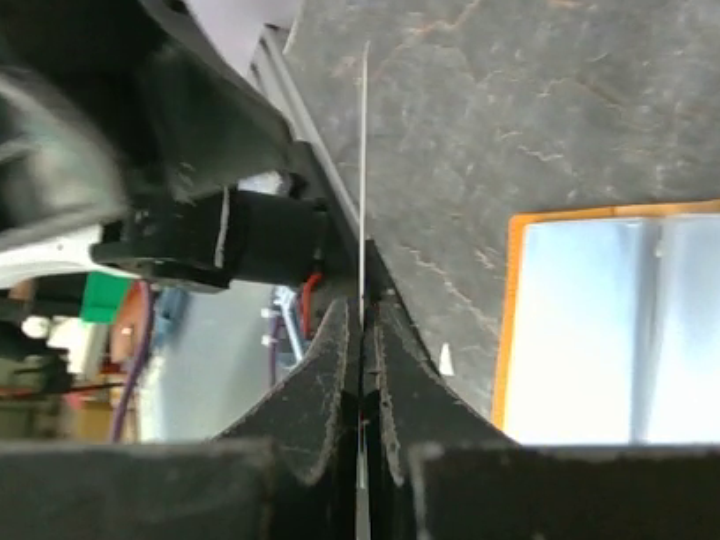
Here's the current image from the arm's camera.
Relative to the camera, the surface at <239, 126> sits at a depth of 195 millimetres.
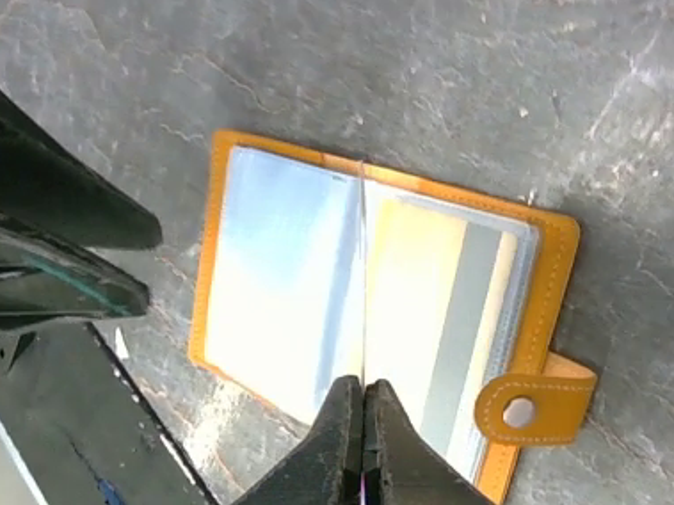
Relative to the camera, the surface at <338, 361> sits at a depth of 257 millimetres.
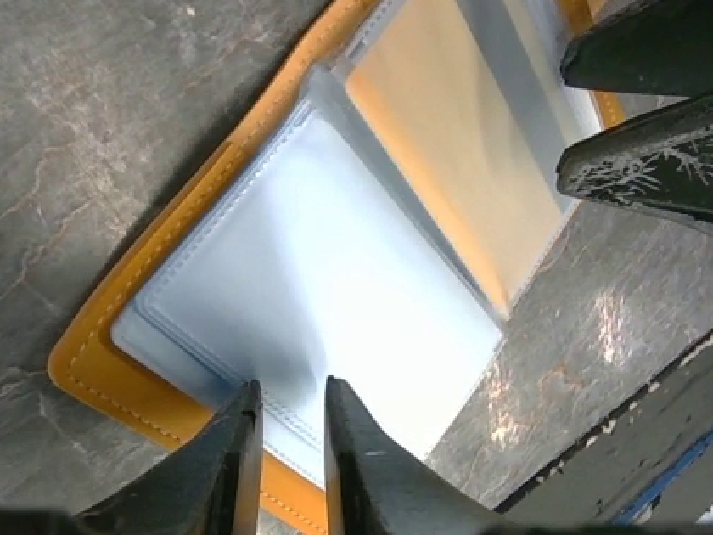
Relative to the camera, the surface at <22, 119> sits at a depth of 111 millimetres.
